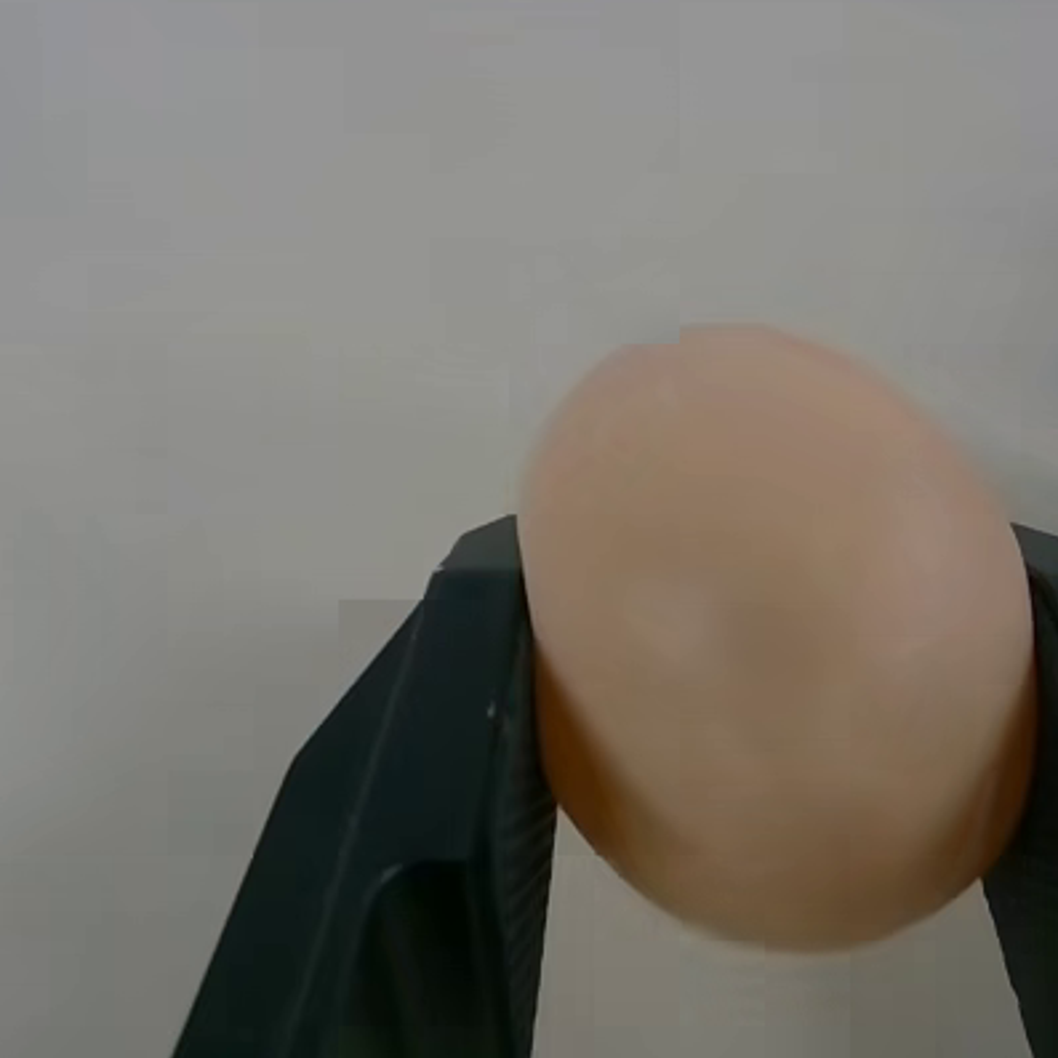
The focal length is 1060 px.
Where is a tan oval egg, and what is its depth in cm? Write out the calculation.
Location: (776, 584)
Edges: (541, 662), (1029, 611)
Span in the image = √((1029 - 541)² + (662 - 611)²) = 491 px
Physical span ≈ 3.4 cm
Depth = focal length · physical span / span in the image = 1060 · 3.4 / 491 = 7.3 cm
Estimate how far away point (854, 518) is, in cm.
7.1
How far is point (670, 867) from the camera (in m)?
0.069
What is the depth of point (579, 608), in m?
0.072
